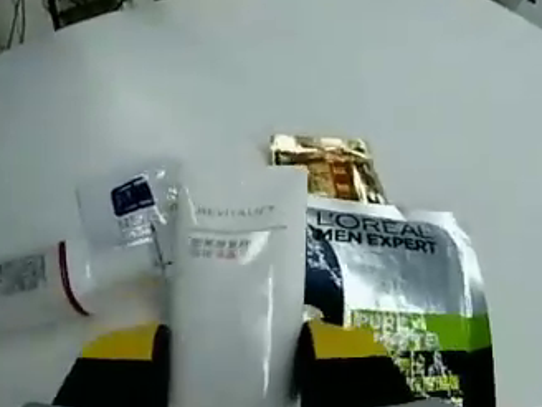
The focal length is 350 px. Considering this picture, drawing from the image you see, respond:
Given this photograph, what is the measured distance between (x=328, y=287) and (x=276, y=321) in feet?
0.159

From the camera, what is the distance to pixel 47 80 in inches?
10.05

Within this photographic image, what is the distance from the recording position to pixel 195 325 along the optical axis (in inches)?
4.24

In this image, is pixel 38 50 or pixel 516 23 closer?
pixel 38 50

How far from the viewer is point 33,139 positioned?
0.671 feet

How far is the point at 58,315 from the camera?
120mm

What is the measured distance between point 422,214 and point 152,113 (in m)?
0.189

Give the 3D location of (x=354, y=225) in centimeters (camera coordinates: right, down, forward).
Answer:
(4.3, 1.2, 17.8)

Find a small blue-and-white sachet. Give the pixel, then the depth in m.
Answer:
(129, 205), 0.176 m

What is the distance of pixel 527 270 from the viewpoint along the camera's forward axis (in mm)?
169

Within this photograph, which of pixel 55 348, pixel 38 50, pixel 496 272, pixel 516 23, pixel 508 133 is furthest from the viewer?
pixel 516 23

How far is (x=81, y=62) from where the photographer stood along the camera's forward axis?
278mm

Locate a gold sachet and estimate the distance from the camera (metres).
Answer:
[328,167], 0.203 metres

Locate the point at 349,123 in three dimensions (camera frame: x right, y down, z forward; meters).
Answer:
(0.057, -0.056, 0.241)

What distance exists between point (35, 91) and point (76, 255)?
0.210m

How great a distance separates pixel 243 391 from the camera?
10.0 cm

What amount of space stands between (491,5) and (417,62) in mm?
592

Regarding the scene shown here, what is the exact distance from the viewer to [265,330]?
0.357ft

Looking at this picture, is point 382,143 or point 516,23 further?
point 516,23
